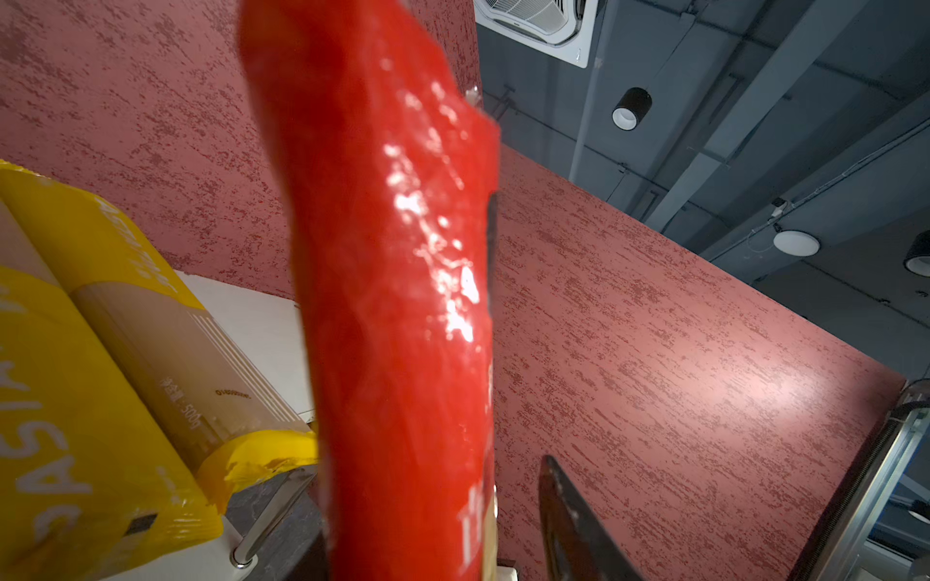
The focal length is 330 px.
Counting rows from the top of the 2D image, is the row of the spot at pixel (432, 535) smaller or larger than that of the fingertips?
larger
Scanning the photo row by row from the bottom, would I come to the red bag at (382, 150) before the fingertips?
no
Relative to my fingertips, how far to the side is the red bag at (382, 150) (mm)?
left: 11 mm
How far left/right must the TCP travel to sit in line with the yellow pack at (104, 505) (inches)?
left: 4.4 in
